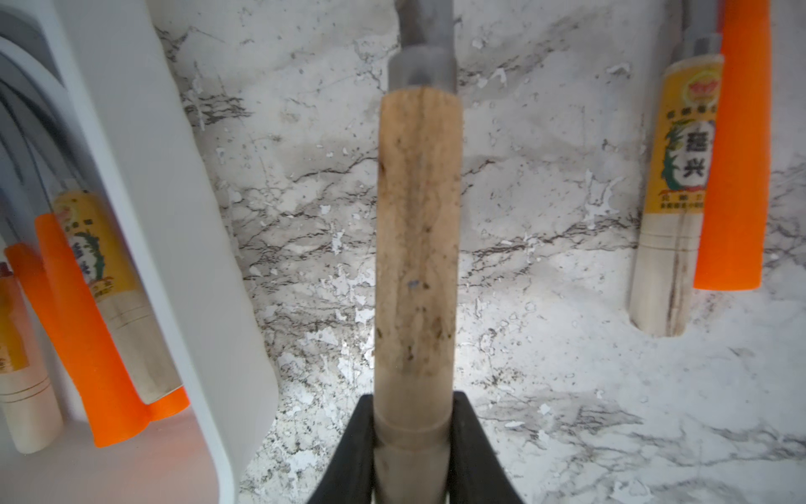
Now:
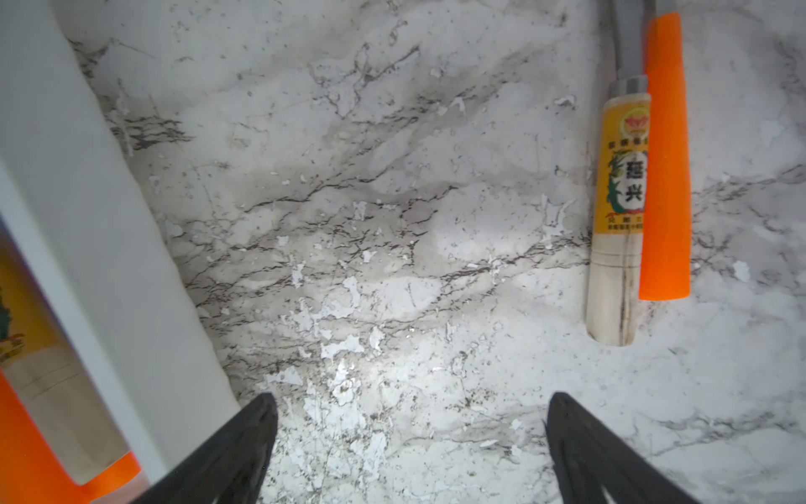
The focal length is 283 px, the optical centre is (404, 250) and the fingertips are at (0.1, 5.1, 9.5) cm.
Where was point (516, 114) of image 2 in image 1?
[562, 85]
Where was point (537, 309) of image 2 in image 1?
[574, 292]
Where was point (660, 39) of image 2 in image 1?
out of view
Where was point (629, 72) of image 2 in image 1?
[698, 31]
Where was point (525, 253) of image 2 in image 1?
[564, 233]
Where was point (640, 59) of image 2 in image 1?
[714, 16]
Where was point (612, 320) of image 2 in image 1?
[659, 308]
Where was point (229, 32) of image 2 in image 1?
[285, 14]
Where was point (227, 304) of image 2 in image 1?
[276, 265]
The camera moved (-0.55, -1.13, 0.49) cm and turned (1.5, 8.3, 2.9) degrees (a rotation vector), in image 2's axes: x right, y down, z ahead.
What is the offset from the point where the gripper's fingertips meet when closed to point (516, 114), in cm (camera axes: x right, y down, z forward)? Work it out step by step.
Match in image 1: (562, 85)
Lens distortion: small
Corrected for the turn = (562, 85) rotated by (-1.5, -8.3, -2.9) degrees = (503, 99)
Parallax in y = 99 - 114 = -15 px
Pixels from centre = 99 - 250 = -151 px
Depth = (focal length * move down - pixels from centre * move ahead) / parallax = (283 * (-1.13) - (-151) * 0.49) / (-15) = (-319.79 - (-73.99)) / (-15) = -245.8 / (-15) = 16.4 cm
Right of the camera ≈ 6.5 cm
Down from the camera ≈ -7.3 cm
From the fingertips = (right, down, depth) - fingertips = (6.5, -7.3, 16.4) - (0.1, 5.1, 9.5) = (6.4, -12.4, 6.9) cm
Between the fingers? no
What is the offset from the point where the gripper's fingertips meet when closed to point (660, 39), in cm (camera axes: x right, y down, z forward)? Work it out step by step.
Match in image 1: out of view, so can't triangulate
Estimated depth ≈ 15.1 cm
Right of the camera ≈ 13.7 cm
Down from the camera ≈ -10.6 cm
From the fingertips = (right, down, depth) - fingertips = (13.7, -10.6, 15.1) - (0.1, 5.1, 9.5) = (13.6, -15.7, 5.6) cm
Between the fingers? no
